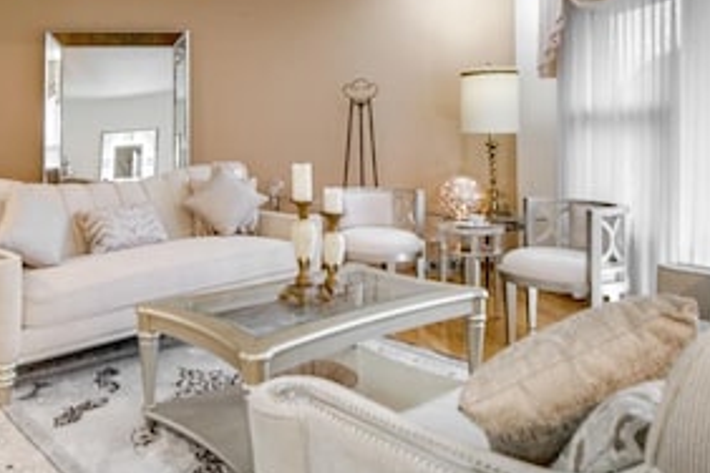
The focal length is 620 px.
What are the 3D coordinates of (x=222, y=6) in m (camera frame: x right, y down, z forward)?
(-1.04, -1.81, 4.56)

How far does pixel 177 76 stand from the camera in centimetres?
450

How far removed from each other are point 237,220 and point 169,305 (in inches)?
56.5

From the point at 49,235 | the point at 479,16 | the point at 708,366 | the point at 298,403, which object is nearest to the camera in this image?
the point at 708,366

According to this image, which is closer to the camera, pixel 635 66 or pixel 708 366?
pixel 708 366

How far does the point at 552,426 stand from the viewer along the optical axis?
1.04 meters

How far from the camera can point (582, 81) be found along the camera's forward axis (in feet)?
14.4

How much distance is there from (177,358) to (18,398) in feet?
2.50

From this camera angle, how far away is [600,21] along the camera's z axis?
13.7 feet

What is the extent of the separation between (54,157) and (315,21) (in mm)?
2305

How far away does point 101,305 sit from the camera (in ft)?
8.90

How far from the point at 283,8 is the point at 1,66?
226 cm

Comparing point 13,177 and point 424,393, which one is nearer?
point 424,393

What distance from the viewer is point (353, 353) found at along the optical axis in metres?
2.61

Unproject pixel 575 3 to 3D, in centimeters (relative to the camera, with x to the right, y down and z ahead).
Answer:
(132, -149, 412)

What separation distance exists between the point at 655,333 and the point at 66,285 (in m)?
2.25

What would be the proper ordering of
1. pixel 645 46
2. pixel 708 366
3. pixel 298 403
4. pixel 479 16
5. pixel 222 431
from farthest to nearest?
pixel 479 16 → pixel 645 46 → pixel 222 431 → pixel 298 403 → pixel 708 366

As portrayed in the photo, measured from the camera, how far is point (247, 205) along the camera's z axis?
12.4ft

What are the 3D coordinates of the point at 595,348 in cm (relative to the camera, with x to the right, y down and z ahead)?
(33, 15, 107)

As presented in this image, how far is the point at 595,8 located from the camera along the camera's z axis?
414 centimetres

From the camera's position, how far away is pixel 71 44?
4.25 metres

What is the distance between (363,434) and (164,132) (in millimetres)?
3909

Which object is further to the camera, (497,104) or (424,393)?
(497,104)
